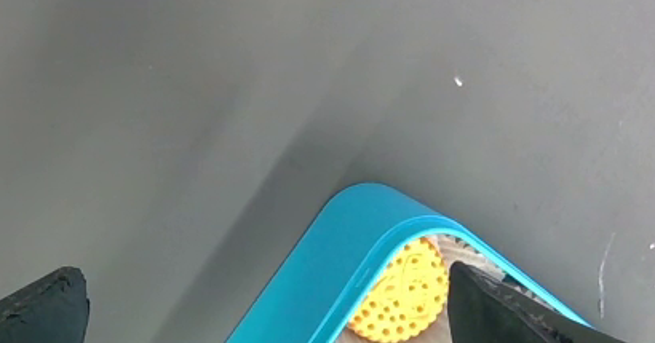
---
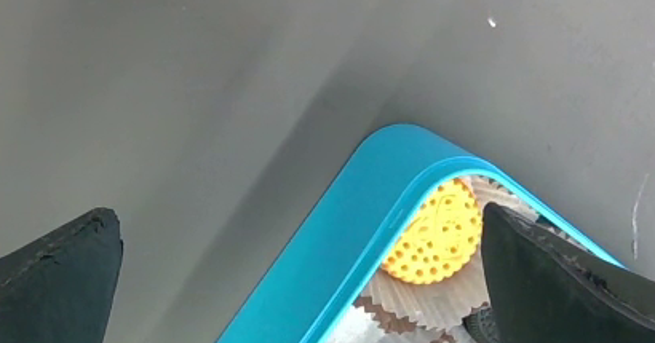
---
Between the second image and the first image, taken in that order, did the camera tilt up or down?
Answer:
Up.
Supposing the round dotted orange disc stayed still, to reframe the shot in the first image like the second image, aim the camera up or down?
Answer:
Down.
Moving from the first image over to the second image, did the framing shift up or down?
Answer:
Down.
